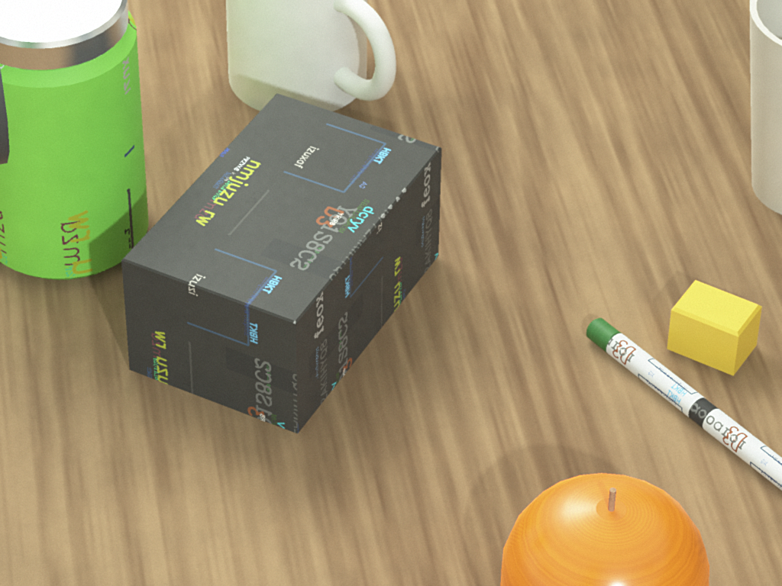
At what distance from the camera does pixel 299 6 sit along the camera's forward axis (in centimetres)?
123.7

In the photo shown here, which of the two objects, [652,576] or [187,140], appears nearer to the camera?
[652,576]

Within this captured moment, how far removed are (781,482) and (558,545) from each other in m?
0.148

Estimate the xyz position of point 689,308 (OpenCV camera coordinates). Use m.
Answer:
(0.128, 0.007, 1.141)

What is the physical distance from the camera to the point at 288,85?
126.7 centimetres

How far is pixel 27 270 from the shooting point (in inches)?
46.48

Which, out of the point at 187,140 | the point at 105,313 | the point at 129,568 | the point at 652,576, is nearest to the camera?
the point at 652,576

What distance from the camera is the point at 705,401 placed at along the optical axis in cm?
111.9

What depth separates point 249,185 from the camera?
1.139 m

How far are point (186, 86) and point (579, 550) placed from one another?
1.355 feet

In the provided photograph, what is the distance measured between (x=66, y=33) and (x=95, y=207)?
8.9 centimetres

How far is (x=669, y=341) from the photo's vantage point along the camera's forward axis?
3.785ft

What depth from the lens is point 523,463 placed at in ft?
3.626

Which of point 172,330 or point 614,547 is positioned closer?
point 614,547

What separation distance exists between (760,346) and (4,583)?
34.6 cm

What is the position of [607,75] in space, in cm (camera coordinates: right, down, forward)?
(10.7, -10.7, 130.8)

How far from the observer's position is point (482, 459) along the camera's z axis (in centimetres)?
110.7
